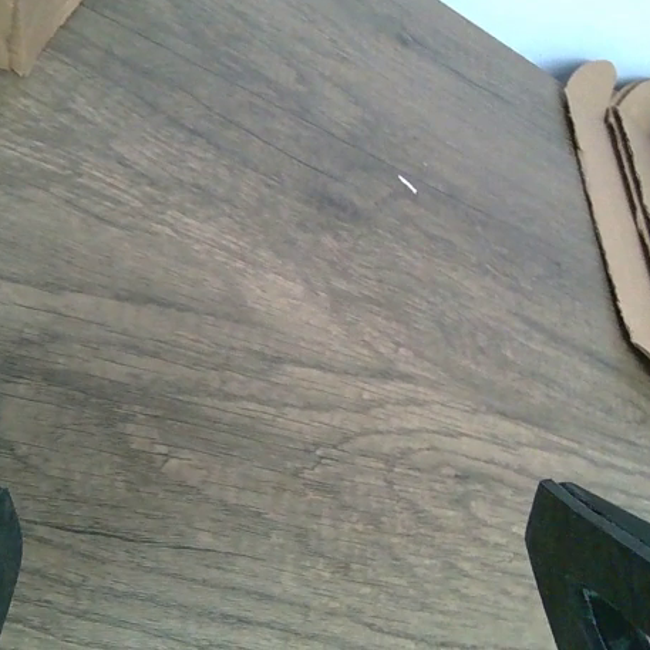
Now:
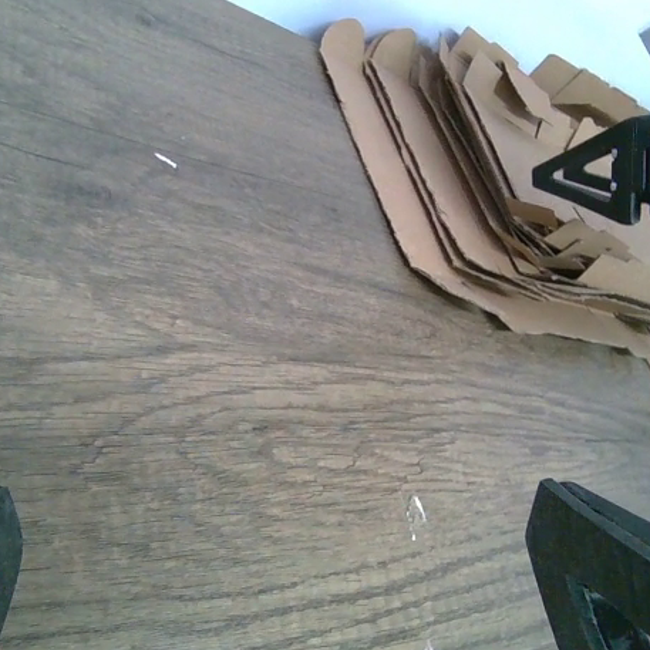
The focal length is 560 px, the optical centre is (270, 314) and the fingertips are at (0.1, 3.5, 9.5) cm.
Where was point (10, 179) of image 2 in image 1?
[275, 181]
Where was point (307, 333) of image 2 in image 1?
[517, 389]
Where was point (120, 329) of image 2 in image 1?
[350, 345]
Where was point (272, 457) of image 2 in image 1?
[469, 509]
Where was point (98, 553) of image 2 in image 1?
[306, 560]
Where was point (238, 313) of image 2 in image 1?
[455, 353]
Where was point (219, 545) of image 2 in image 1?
[411, 585]
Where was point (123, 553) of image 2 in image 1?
[326, 566]
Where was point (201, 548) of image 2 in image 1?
[394, 582]
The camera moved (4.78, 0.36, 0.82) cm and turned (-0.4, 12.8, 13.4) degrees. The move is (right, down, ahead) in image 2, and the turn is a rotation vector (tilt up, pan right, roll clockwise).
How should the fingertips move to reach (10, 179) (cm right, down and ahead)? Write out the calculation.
In image 1: (275, 181)
Lens distortion: small
With the camera's turn undone = (275, 181) rotated by (0.4, -12.8, -13.4) degrees = (116, 190)
Shift in x = 116 - 10 = 106 px
Pixels from centre = 116 - 270 = -154 px
Depth = (focal length × move right - pixels from centre × move ahead) / shift = (560 × 4.78 - (-154) × 0.82) / 106 = (2676.8 - (-126.28)) / 106 = 2803.08 / 106 = 26.4 cm
Right of the camera = (x - centre x) × depth / focal length = (10 - 270) × 26.4 / 560 = -12.3 cm
Down from the camera = (y - centre y) × depth / focal length = (179 - 314) × 26.4 / 560 = -6.4 cm
From the fingertips = (right, down, depth) - fingertips = (-12.3, -6.4, 26.4) - (0.1, 3.5, 9.5) = (-12.4, -9.9, 16.9) cm
Between the fingers? no
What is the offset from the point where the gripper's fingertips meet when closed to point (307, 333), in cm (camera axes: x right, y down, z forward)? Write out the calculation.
In image 1: (517, 389)
Lens distortion: small
With the camera's turn undone = (517, 389) rotated by (0.4, -12.8, -13.4) degrees = (389, 339)
Shift in x = 389 - 307 = 82 px
Pixels from centre = 389 - 270 = 119 px
Depth = (focal length × move right - pixels from centre × move ahead) / shift = (560 × 4.78 - 119 × 0.82) / 82 = (2676.8 - 97.58) / 82 = 2579.22 / 82 = 31.5 cm
Right of the camera = (x - centre x) × depth / focal length = (307 - 270) × 31.5 / 560 = 2.1 cm
Down from the camera = (y - centre y) × depth / focal length = (333 - 314) × 31.5 / 560 = 1.1 cm
From the fingertips = (right, down, depth) - fingertips = (2.1, 1.1, 31.5) - (0.1, 3.5, 9.5) = (2.0, -2.4, 22.0) cm
Between the fingers? no
